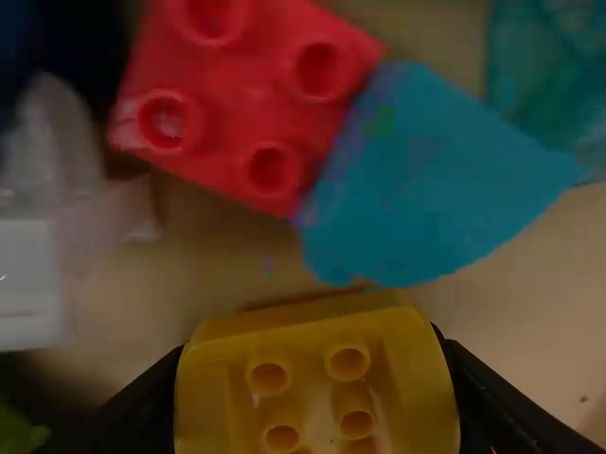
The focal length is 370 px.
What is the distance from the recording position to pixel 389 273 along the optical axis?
0.07 meters

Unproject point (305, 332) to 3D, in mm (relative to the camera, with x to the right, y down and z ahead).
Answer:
(-1, 22, 78)

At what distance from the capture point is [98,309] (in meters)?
0.09

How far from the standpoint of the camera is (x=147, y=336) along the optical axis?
0.322ft

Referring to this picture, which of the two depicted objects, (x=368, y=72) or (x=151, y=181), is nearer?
(x=368, y=72)

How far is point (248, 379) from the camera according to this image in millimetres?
76

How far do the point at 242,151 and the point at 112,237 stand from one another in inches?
1.08

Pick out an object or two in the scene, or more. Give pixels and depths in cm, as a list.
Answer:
- red studded block (223, 104): 6.0 cm
- yellow studded block (303, 336): 7.8 cm

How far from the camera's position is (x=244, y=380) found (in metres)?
0.08

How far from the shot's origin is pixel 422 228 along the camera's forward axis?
0.204 feet

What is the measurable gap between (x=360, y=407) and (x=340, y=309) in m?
0.02

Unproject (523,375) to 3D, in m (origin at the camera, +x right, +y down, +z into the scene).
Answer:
(0.072, 0.049, 0.124)

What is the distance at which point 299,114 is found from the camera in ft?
0.20

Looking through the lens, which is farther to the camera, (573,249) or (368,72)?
(573,249)

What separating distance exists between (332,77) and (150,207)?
0.162ft

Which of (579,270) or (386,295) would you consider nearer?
(386,295)

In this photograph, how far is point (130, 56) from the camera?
0.07 metres
